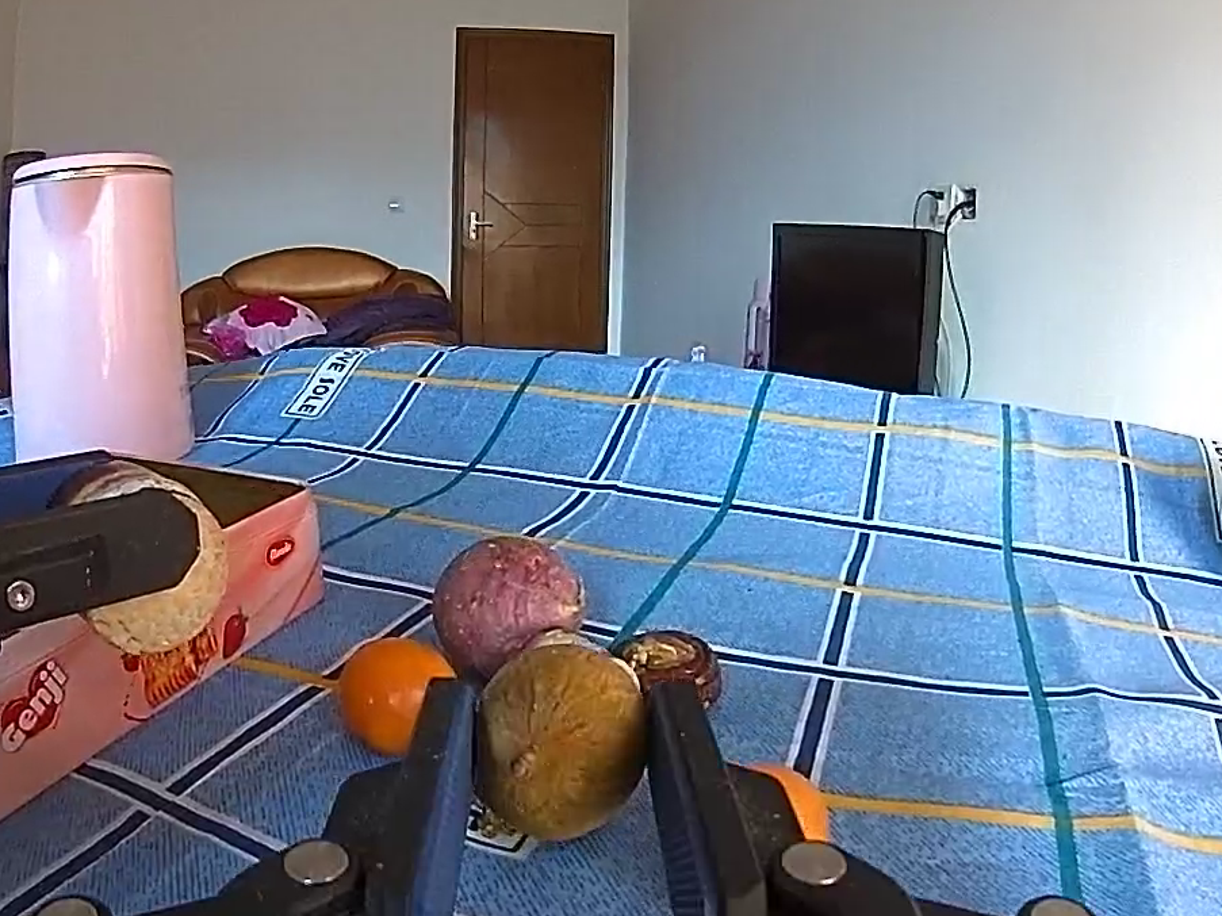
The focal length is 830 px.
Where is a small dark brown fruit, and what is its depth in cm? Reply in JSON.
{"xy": [562, 750], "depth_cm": 10.9}
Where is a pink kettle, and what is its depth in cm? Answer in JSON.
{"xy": [96, 303], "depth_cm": 47.5}
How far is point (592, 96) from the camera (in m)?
4.310
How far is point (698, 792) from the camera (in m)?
0.091
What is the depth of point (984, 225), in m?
1.547
